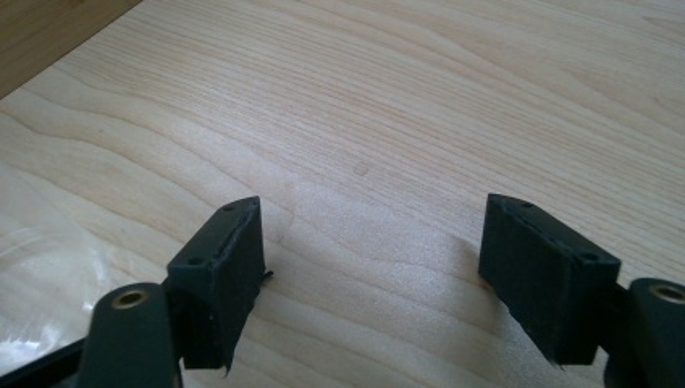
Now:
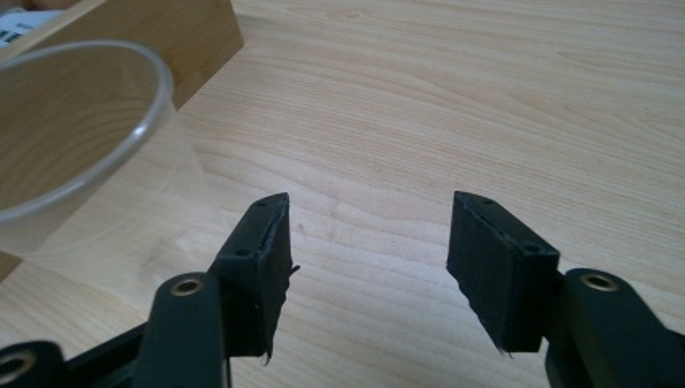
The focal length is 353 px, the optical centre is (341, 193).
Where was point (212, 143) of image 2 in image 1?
[119, 100]
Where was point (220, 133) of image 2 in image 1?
[135, 86]
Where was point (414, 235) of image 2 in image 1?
[408, 291]
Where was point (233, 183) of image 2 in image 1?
[136, 169]
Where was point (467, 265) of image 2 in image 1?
on the gripper
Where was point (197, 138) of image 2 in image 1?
[99, 90]
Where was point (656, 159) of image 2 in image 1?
out of view
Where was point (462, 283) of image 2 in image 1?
on the gripper
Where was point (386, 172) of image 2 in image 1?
[376, 176]
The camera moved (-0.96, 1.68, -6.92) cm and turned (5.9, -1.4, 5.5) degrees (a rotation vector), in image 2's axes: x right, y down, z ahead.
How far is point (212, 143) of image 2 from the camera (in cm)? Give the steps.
Match in image 1: (119, 100)
Lens distortion: small
With the camera's turn undone = (119, 100) rotated by (-5.9, 1.4, -5.5) degrees = (129, 159)
Parallax in x = 129 − 212 = -83 px
Pixels from centre = 129 − 341 = -212 px
Depth = (focal length × move right − pixels from centre × move ahead) ÷ parallax = (353 × (-0.96) − (-212) × (-6.92)) ÷ (-83) = (-338.88 − 1467.04) ÷ (-83) = -1805.92 ÷ (-83) = 21.8 cm
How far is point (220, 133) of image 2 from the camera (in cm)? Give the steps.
Match in image 1: (135, 86)
Lens distortion: small
With the camera's turn undone = (135, 86) rotated by (-5.9, 1.4, -5.5) degrees = (144, 145)
Parallax in x = 144 − 220 = -76 px
Pixels from centre = 144 − 341 = -197 px
Depth = (focal length × move right − pixels from centre × move ahead) ÷ parallax = (353 × (-0.96) − (-197) × (-6.92)) ÷ (-76) = (-338.88 − 1363.24) ÷ (-76) = -1702.12 ÷ (-76) = 22.4 cm
